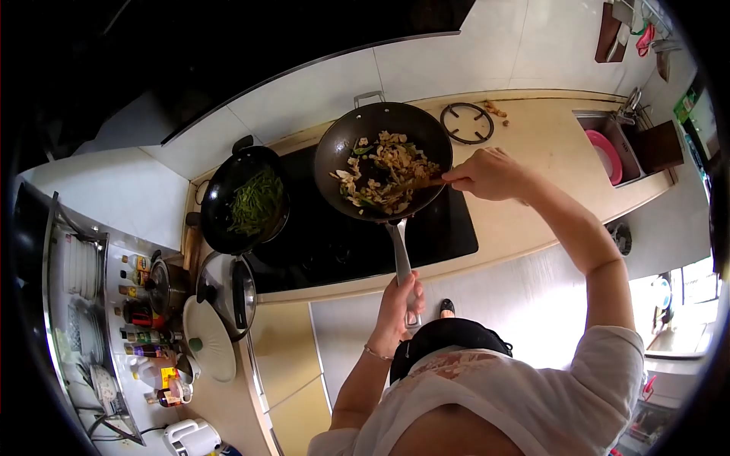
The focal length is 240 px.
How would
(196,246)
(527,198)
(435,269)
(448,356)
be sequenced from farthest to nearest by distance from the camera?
(196,246)
(435,269)
(448,356)
(527,198)

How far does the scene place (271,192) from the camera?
0.61m

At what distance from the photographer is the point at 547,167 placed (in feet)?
1.82

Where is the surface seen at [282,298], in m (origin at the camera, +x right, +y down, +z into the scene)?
(-0.247, 0.218, 0.596)

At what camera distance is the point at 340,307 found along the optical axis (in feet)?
4.05

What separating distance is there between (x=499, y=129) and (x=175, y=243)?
3.958 ft

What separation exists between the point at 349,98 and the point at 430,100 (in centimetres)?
25.3

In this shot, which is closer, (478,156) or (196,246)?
(478,156)

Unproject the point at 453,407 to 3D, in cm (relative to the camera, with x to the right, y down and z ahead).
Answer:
(9.8, 22.3, 20.0)

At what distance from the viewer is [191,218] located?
0.74 m

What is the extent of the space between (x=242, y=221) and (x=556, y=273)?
5.252 feet

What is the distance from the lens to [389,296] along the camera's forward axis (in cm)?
38.2

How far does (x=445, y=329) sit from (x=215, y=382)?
79.0cm

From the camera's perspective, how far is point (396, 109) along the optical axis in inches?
22.31

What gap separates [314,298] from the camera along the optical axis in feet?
1.92

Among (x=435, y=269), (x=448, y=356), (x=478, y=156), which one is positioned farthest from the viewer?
(x=435, y=269)

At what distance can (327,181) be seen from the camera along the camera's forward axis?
549mm

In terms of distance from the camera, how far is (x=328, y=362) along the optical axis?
1.19 metres

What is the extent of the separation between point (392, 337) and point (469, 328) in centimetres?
19.5

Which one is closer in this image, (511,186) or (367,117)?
(511,186)

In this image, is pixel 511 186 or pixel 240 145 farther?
pixel 240 145

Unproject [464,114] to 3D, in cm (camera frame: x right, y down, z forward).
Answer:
(30.2, -34.5, 66.2)

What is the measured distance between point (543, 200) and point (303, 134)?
28.27 inches
